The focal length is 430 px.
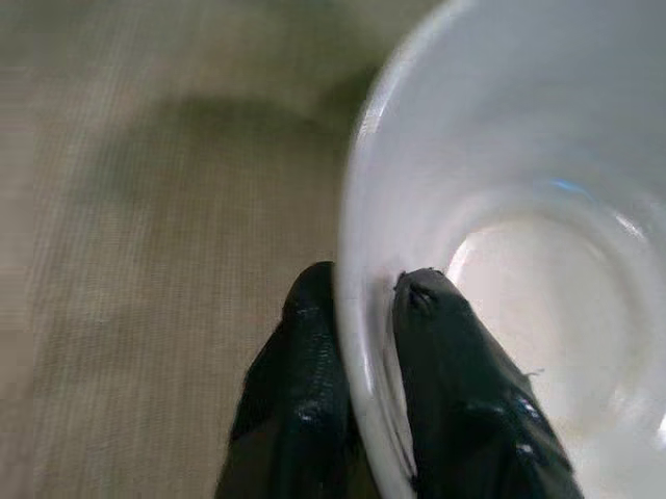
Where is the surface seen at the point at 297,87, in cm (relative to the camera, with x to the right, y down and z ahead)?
(-1.5, -6.1, 15.7)

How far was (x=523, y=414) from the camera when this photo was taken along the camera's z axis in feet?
0.199

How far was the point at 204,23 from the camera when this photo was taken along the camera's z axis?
15.6 cm

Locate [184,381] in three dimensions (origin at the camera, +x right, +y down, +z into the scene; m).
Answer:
(-0.038, 0.033, 0.106)

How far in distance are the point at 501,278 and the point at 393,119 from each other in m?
0.068

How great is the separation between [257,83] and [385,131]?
0.301 feet

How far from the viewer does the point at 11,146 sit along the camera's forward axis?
0.380ft

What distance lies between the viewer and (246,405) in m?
0.063

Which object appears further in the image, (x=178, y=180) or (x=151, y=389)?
(x=178, y=180)

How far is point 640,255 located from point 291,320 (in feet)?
0.391

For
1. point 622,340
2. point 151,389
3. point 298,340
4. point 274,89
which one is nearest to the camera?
point 298,340

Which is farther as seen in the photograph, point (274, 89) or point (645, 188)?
point (274, 89)

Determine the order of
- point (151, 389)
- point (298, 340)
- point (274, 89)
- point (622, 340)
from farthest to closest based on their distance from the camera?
1. point (274, 89)
2. point (622, 340)
3. point (151, 389)
4. point (298, 340)

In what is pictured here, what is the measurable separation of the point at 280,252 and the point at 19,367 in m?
0.069

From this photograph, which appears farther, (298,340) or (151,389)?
(151,389)

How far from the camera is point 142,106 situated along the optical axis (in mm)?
134

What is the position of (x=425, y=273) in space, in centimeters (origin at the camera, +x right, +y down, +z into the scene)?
(1.7, 0.5, 8.3)

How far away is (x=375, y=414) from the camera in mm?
67

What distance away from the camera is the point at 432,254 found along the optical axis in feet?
0.384

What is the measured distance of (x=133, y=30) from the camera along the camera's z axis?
145 mm

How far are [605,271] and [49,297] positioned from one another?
0.518ft

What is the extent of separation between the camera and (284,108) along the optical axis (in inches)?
5.95

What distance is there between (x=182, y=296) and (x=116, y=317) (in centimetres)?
1.7
